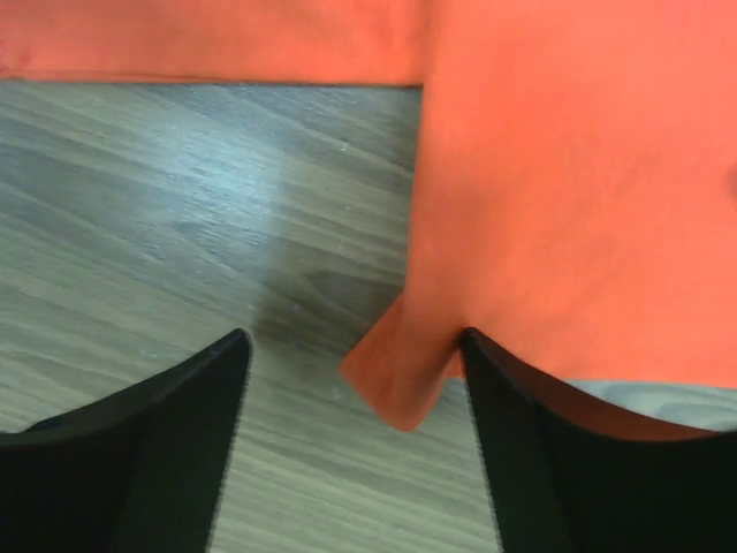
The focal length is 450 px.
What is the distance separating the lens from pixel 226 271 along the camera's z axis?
14.9 centimetres

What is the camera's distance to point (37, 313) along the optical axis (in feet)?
0.526

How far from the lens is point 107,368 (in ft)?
0.549

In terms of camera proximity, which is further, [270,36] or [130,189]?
[130,189]

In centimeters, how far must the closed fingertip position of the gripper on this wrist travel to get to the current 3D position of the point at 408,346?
1.8

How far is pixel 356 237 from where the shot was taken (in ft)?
0.465

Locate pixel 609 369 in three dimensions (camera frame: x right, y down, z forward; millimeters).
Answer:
(82, 31, 154)

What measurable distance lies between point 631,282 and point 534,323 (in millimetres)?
32

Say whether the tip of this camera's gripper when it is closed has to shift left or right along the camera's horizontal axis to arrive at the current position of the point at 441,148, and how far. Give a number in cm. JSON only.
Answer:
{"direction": "right", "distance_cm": 2.6}

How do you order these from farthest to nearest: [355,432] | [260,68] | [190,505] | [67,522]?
[355,432] > [260,68] > [190,505] > [67,522]

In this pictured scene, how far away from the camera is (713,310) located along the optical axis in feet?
0.470

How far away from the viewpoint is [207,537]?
0.112 meters

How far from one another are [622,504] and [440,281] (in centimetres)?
9.1

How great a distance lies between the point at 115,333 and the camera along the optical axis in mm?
161

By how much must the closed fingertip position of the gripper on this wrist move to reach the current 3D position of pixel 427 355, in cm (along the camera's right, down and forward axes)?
(2.5, 0.6, 0.2)

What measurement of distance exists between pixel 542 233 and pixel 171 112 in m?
0.116

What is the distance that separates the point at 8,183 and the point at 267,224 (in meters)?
0.084

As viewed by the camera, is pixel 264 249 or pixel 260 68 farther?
pixel 264 249

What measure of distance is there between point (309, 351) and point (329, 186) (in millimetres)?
59

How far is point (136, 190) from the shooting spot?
0.140 metres

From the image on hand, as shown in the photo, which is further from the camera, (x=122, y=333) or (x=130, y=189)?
(x=122, y=333)

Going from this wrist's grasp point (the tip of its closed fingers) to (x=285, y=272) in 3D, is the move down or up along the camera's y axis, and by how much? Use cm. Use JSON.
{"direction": "up", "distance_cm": 2.2}

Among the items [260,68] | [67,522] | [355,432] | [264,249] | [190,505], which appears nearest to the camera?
[67,522]

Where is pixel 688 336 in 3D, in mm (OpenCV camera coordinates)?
(104, 19, 147)

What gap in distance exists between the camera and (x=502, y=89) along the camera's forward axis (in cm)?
12.2

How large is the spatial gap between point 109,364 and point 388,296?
0.354ft

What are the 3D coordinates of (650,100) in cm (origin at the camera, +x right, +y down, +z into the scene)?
(7.6, -4.8, 12.1)
